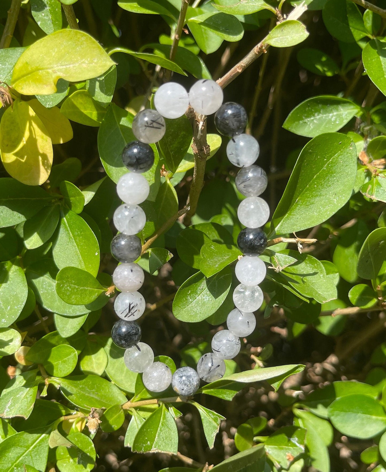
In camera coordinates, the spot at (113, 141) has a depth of 15.7 cm.
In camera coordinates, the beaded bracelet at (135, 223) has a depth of 15.5 cm.
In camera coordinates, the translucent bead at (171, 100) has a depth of 14.5 cm.
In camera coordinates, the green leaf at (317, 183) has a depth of 15.5 cm.
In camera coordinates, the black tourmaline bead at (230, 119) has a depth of 14.9 cm.
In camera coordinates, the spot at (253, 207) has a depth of 15.9 cm.
